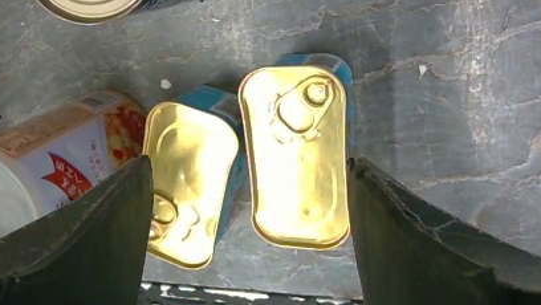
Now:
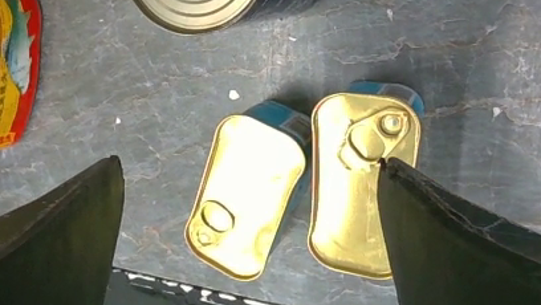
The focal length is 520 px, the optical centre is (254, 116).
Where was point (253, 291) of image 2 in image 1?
[212, 279]
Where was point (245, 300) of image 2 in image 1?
[205, 289]
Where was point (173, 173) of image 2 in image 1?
hidden
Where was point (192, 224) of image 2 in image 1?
hidden
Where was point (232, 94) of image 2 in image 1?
[164, 84]
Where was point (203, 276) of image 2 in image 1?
[160, 271]
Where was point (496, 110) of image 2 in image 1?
[422, 68]
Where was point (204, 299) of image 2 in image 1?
[165, 294]
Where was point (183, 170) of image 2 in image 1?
hidden
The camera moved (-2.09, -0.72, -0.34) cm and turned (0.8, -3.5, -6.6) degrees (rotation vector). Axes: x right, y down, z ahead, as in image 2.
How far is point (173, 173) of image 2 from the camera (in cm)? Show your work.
In image 1: hidden, so can't triangulate
Depth by eye ≈ 37.3 cm
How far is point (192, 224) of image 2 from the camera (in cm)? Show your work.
In image 1: hidden, so can't triangulate
Depth by eye ≈ 31.8 cm
